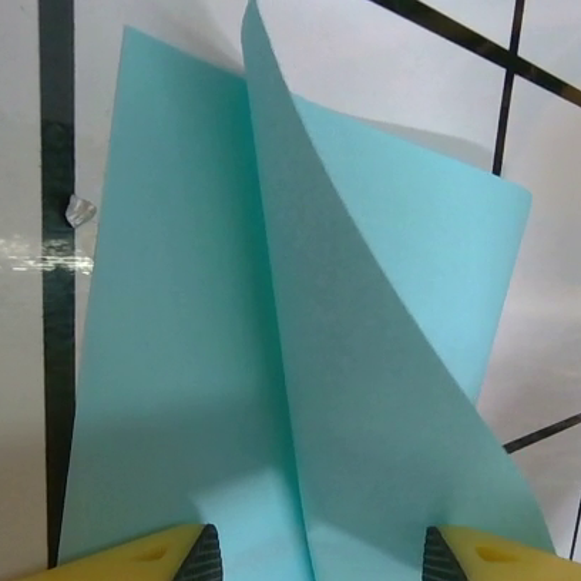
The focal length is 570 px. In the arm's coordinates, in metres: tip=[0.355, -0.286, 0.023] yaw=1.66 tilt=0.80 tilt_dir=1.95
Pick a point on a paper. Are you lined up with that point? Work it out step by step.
Paper: at (160, 378)
Going straight down, the gripper lands at: (298, 535)
Error right in the picture ≈ -0.019 m
Error up in the picture ≈ 0.031 m
Picture right, in the arm's axes = (cos(yaw), sin(yaw)) = (cos(1.66), sin(1.66)) = (-0.089, 0.996)
Picture up, in the arm's axes = (-sin(yaw), cos(yaw)) = (-0.996, -0.089)
Move = error right × picture right + error up × picture up = -0.019 × (-0.089, 0.996) + 0.031 × (-0.996, -0.089) = (-0.029, -0.022) m
Target = tip + move = (0.355, -0.286) + (-0.029, -0.022) = (0.326, -0.308) m
Distance to move = √((-0.029)² + (-0.022)²) = 0.036 m
Lined up (within 0.02 m)? 0.036 ≥ 0.02, so no
